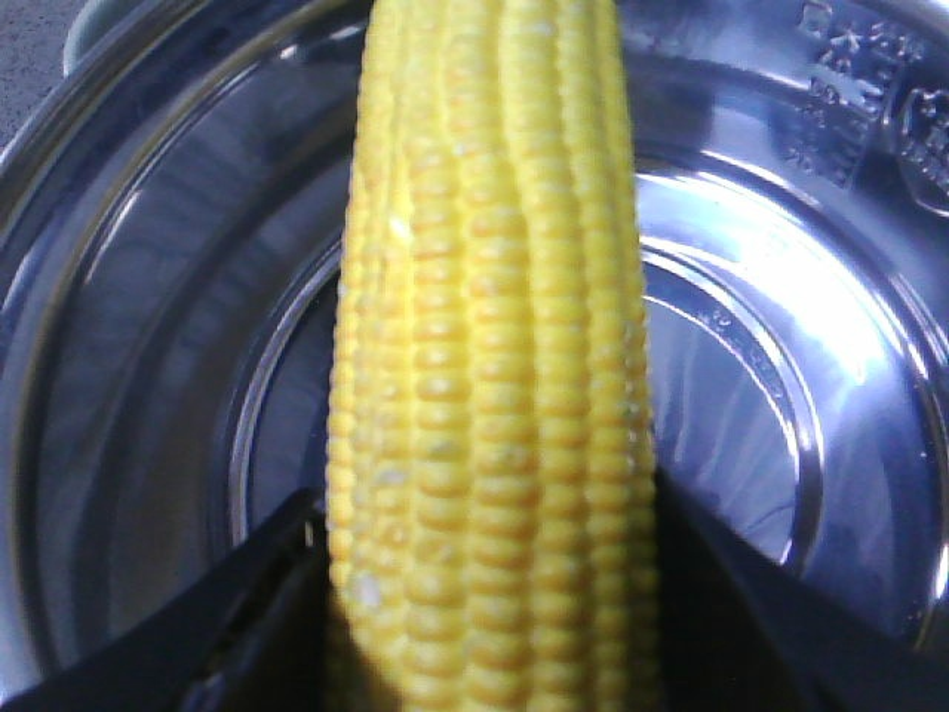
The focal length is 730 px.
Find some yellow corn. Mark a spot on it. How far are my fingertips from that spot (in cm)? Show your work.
Where the fingertips would meet: pixel (488, 539), depth ≈ 11.7 cm
Yellow corn: pixel (491, 340), depth ≈ 8.8 cm
Ahead = object depth - fingertip depth = 8.8 - 11.7 = -2.9 cm
Right of the fingertips ≈ 0.0 cm
Down from the fingertips ≈ -3.2 cm
Straight-line distance = √(ahead² + right² + down²) = √((-2.9)² + 0.0² + (-3.2)²) = 4.3 cm
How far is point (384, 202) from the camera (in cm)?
9.8
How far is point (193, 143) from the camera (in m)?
0.175
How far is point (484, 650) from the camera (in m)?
0.088
